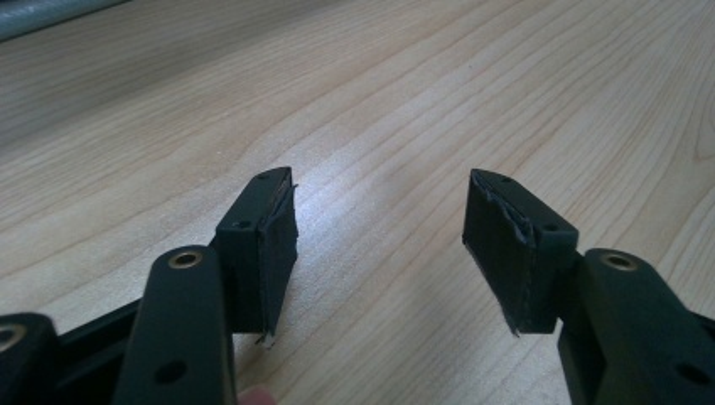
- depth separation the spot at <231, 152> to the spot at <456, 118> (millimetres): 28
- z offset the spot at <683, 66> from the spot at <324, 41> (millimetres): 50
- straight-line distance the spot at <95, 68> to the spot at <324, 41> (millimetres): 89
- depth reading for the spot at <473, 122> (millimetres): 159
